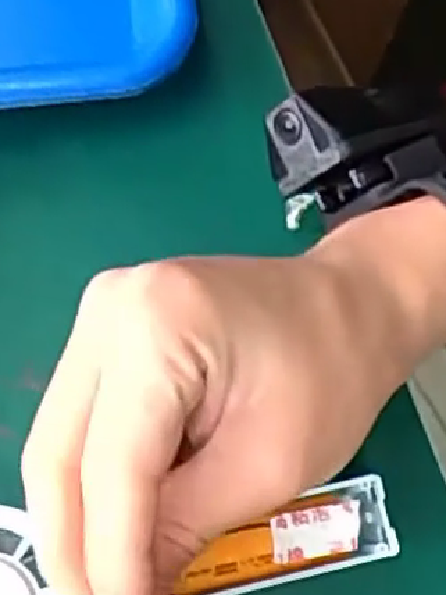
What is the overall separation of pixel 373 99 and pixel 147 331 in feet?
0.451

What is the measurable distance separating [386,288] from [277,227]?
0.091 metres

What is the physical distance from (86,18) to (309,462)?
0.665 feet

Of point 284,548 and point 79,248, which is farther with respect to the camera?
point 79,248

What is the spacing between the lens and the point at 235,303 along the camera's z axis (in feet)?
0.751

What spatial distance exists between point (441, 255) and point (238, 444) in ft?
0.293

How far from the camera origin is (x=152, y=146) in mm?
342

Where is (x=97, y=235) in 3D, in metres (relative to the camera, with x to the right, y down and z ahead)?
(-0.045, -0.022, 0.340)

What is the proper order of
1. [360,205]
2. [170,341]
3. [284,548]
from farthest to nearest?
[360,205] → [284,548] → [170,341]

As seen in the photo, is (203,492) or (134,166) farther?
(134,166)

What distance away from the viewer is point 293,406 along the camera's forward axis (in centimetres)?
23.4

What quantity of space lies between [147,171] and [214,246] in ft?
0.117

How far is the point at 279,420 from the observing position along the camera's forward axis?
9.21 inches

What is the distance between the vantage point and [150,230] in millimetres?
343

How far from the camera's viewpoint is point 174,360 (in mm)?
219

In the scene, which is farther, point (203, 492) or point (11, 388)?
point (11, 388)

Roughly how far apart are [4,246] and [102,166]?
0.147 ft

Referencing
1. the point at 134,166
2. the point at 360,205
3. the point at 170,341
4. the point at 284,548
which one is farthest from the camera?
the point at 134,166

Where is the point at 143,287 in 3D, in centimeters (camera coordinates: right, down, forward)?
(-1.9, -0.2, 22.8)

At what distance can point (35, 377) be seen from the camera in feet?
1.061

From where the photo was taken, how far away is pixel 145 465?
215mm

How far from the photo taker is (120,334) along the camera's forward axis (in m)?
0.224

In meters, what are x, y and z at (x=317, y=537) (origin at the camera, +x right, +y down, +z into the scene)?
(0.029, 0.073, 0.281)
